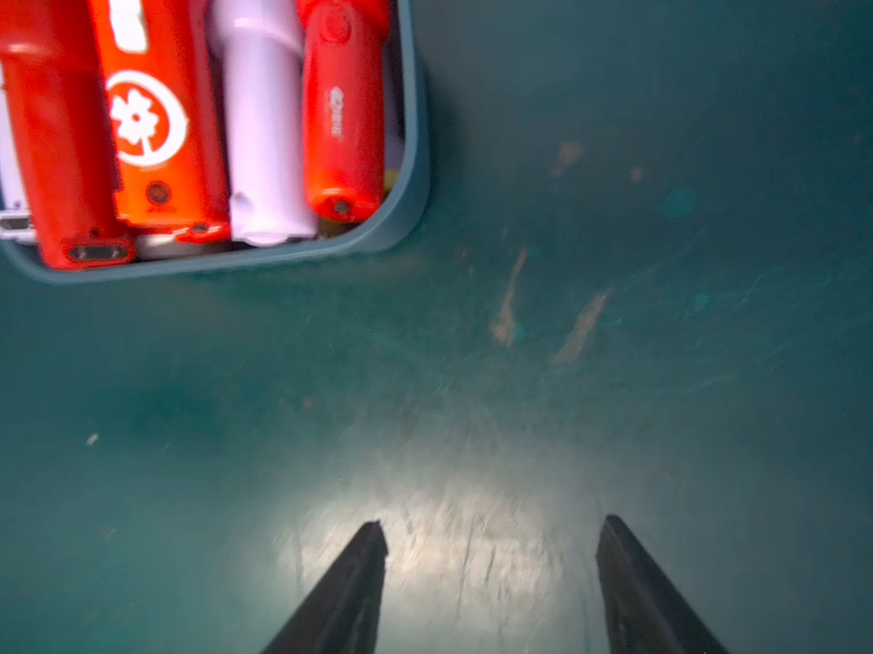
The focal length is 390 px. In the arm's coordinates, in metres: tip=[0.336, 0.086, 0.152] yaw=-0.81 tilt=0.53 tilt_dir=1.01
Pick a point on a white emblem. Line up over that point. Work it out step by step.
White emblem: pixel (147, 120)
Spot straight below the gripper: (521, 437)
Error right in the image ≈ -0.146 m
Error up in the image ≈ 0.134 m
Image right, in the arm's axes = (cos(yaw), sin(yaw)) = (cos(-0.81), sin(-0.81)) = (0.689, -0.724)
Image up, in the arm's axes = (-sin(yaw), cos(yaw)) = (0.724, 0.689)
Move = error right × image right + error up × image up = -0.146 × (0.689, -0.724) + 0.134 × (0.724, 0.689) = (-0.004, 0.198) m
Target = tip + move = (0.336, 0.086) + (-0.004, 0.198) = (0.332, 0.284) m
Length of the move = √((-0.004)² + 0.198²) = 0.198 m
Lined up to begin with (within 0.02 m)? 0.198 ≥ 0.02, so no
